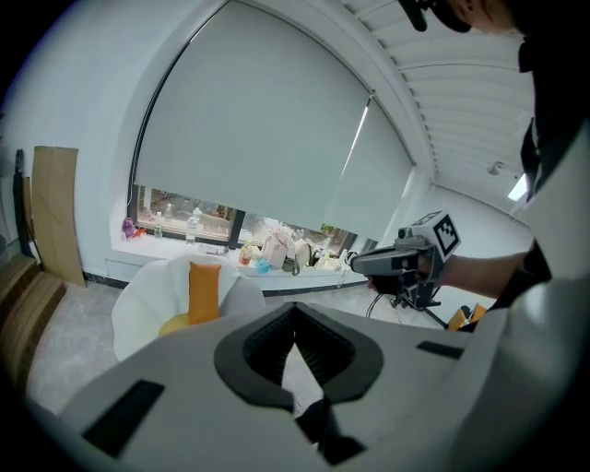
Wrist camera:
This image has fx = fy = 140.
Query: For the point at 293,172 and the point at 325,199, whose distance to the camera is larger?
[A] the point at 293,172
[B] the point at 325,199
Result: [B]
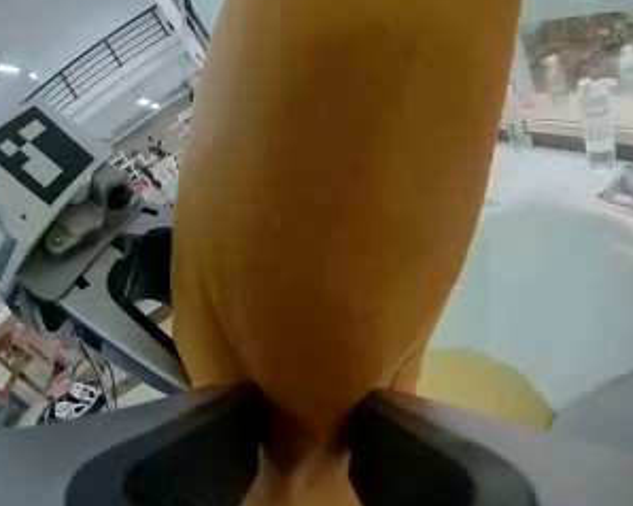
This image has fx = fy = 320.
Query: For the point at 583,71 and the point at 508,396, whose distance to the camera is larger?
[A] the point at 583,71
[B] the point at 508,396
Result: [A]
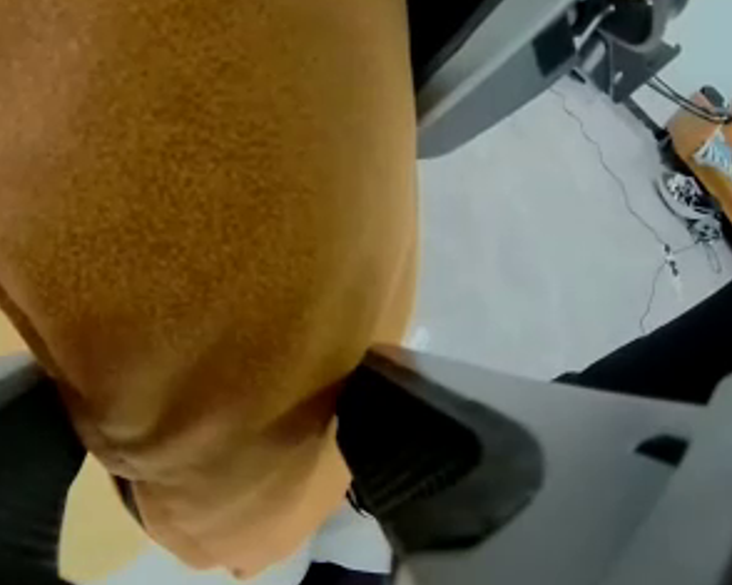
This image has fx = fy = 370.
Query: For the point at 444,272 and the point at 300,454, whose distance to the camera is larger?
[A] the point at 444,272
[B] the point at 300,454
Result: [A]
